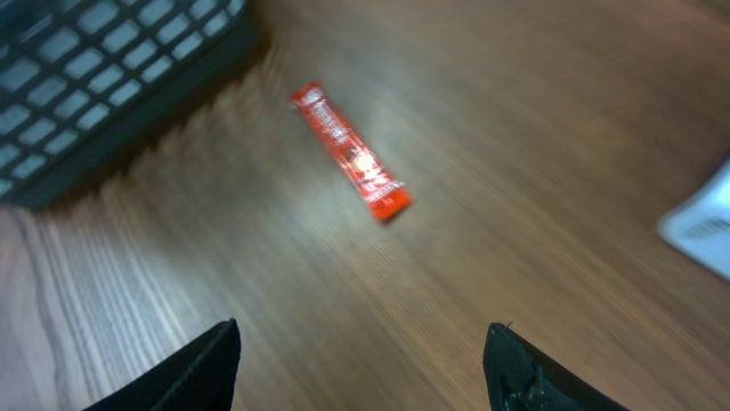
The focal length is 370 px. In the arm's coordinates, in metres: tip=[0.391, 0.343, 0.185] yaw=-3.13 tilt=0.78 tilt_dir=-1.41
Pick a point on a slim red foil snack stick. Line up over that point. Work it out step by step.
Slim red foil snack stick: at (381, 190)
Spot straight below the gripper: (400, 338)
Error right in the picture: about -0.012 m
Error up in the picture: about 0.117 m
Picture right, in the arm's axes = (cos(yaw), sin(yaw)) = (cos(-3.13), sin(-3.13)) = (-1.000, -0.012)
Picture up, in the arm's axes = (-sin(yaw), cos(yaw)) = (0.012, -1.000)
Move = error right * picture right + error up * picture up = -0.012 * (-1.000, -0.012) + 0.117 * (0.012, -1.000) = (0.013, -0.117) m
Target = tip + move = (0.391, 0.343) + (0.013, -0.117) = (0.404, 0.226) m
Length of the move = sqrt(0.013^2 + (-0.117)^2) = 0.118 m
Lined up to begin with (within 0.02 m)? 0.118 >= 0.02, so no
